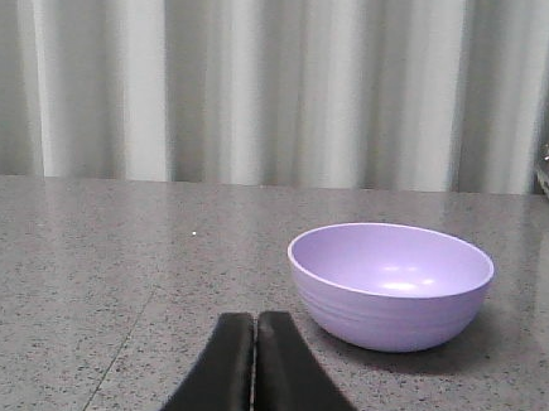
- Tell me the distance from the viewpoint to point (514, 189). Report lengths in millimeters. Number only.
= 829
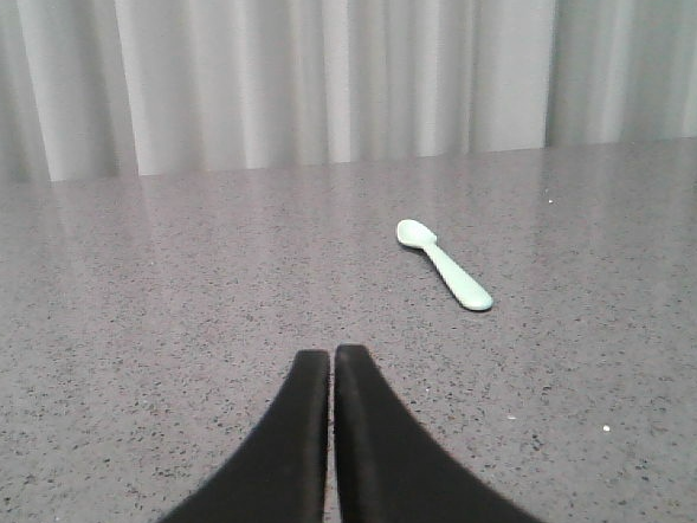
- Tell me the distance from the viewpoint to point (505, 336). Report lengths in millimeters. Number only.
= 377
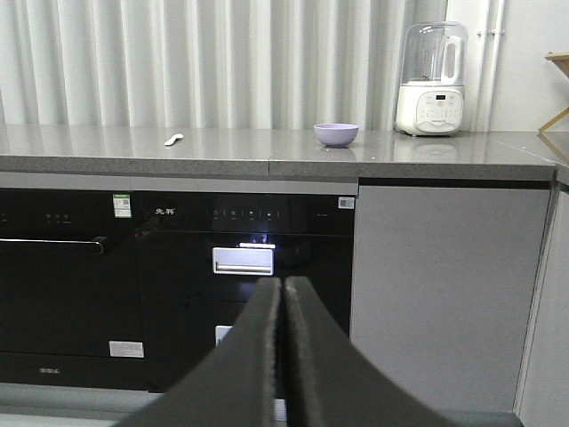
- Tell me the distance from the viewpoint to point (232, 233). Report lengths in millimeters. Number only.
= 1184
